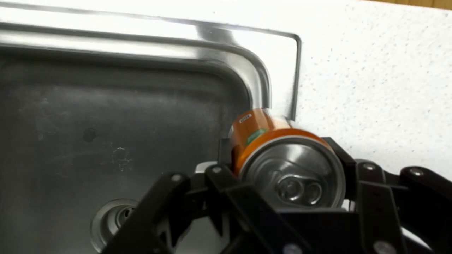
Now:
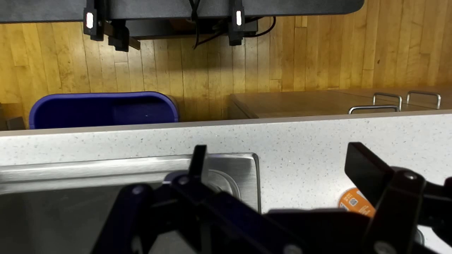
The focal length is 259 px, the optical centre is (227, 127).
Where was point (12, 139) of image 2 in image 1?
out of view
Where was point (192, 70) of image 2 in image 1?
hidden
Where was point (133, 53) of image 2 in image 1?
hidden
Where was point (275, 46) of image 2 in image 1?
hidden
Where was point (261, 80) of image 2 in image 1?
hidden
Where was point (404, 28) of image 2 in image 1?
hidden
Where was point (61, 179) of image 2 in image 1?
[50, 30]
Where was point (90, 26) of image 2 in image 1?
out of view
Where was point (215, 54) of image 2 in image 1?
hidden
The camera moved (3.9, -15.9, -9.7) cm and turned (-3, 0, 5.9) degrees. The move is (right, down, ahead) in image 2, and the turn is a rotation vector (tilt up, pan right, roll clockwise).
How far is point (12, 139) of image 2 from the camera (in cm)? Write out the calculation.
Match in image 1: out of view, so can't triangulate
Depth by eye ~ 34.0 cm
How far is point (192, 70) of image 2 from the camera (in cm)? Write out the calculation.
Match in image 1: hidden, so can't triangulate
Depth by eye ~ 119.5 cm
